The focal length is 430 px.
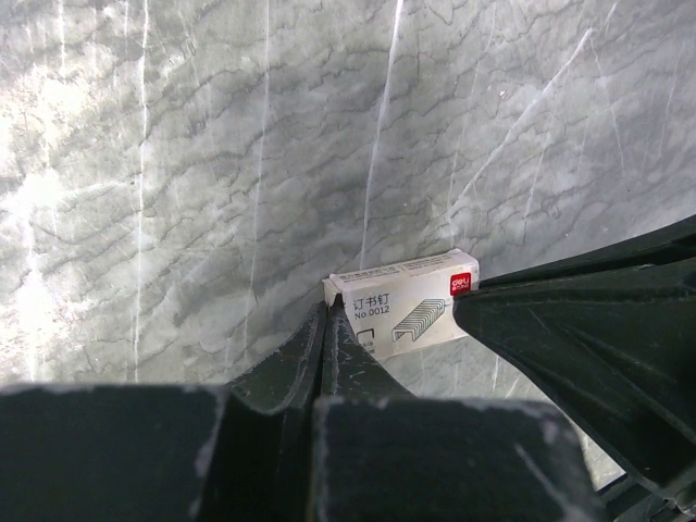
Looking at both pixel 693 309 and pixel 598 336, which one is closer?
pixel 693 309

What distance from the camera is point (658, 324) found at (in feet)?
0.351

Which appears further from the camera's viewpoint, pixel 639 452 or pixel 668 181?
pixel 668 181

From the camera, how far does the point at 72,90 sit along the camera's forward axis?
0.371 ft

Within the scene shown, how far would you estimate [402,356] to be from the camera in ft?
0.587

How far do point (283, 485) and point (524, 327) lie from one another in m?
0.103

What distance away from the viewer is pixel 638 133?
7.54 inches

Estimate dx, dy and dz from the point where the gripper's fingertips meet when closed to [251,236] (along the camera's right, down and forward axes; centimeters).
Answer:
(-2.6, -2.7, -0.8)

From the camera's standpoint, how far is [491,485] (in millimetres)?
30

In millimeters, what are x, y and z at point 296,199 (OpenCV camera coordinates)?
(-17, -22, 144)

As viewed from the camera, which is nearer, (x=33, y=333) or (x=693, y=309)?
(x=693, y=309)

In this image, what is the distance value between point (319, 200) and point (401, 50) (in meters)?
0.057

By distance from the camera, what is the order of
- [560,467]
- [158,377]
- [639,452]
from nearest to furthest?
[560,467] → [639,452] → [158,377]

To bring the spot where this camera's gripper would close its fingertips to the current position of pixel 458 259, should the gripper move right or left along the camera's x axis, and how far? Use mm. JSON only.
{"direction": "right", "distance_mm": 48}

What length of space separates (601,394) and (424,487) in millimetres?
123

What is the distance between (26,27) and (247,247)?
0.263 ft

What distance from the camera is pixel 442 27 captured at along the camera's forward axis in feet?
0.474

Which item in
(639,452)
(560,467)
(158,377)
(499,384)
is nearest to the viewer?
(560,467)

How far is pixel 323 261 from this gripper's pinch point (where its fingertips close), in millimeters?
19

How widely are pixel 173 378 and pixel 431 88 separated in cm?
13.5

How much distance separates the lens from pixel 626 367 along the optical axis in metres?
0.118

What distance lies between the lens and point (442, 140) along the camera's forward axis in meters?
0.157

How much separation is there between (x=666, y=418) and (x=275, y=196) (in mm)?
128

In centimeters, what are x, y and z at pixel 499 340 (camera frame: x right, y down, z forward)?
(5.3, 2.7, 14.7)

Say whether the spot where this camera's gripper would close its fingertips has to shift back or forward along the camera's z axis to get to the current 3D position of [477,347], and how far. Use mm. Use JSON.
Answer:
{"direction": "forward", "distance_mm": 44}

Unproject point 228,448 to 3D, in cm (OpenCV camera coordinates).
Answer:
(-1.0, 1.6, 3.8)

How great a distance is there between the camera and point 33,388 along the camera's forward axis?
1.36 inches
